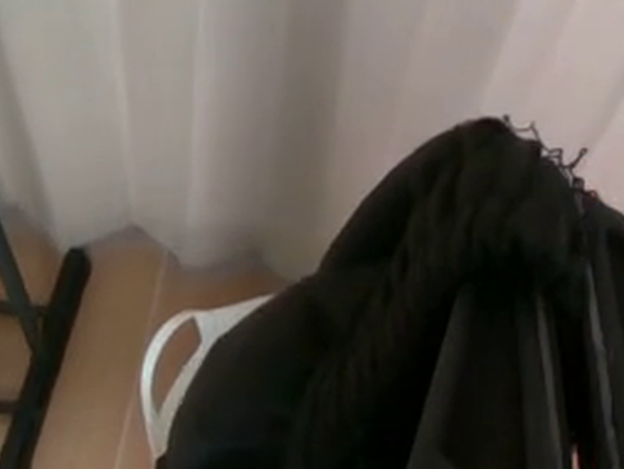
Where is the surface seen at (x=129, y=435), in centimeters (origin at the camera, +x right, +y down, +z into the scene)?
(-27.1, 31.2, 133.1)

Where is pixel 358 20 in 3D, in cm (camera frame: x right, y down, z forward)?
(5.7, -24.3, 94.1)

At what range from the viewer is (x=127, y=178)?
1.395 metres

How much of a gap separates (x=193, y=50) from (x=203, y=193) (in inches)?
11.81

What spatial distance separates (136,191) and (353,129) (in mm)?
452

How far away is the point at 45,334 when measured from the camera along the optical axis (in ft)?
4.534

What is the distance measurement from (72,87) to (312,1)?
15.01 inches

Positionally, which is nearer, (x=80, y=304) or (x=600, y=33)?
(x=600, y=33)

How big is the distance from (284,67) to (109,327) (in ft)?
1.916

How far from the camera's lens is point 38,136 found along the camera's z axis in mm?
1206

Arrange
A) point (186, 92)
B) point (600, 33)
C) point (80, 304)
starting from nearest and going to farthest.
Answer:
point (600, 33) → point (186, 92) → point (80, 304)

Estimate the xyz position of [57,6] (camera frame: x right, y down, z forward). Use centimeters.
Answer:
(-29.1, -27.0, 105.4)

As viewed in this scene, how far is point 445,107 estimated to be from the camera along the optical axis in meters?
1.074

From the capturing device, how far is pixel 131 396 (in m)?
1.364

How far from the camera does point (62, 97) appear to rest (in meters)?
1.176

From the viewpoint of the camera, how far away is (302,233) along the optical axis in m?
1.358

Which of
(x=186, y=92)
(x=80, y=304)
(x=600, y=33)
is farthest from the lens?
(x=80, y=304)

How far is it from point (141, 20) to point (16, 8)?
0.446 ft

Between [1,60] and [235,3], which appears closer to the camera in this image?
[235,3]

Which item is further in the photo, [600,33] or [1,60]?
[1,60]

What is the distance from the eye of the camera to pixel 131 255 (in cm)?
151.1

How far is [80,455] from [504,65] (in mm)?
856

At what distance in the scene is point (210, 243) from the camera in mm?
1412
